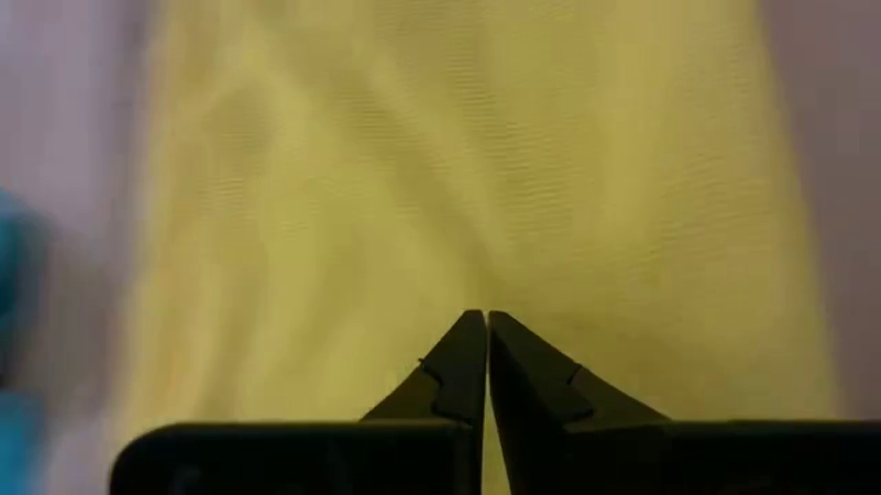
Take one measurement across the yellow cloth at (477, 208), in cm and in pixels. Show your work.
Physical span ≈ 20.3 cm
Edges: (147, 218), (798, 199)
Apparent span = sqrt((798 - 147)^2 + (218 - 199)^2) = 651 px
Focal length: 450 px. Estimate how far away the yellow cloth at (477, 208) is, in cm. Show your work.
Distance = focal length * physical span / apparent span = 450 * 20.3 / 651 = 14.0 cm
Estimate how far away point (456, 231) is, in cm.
12.8
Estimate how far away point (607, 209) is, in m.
0.117
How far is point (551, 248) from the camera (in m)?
0.120
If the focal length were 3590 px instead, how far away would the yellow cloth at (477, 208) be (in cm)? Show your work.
Distance = focal length * physical span / apparent span = 3590 * 20.3 / 651 = 111.9 cm
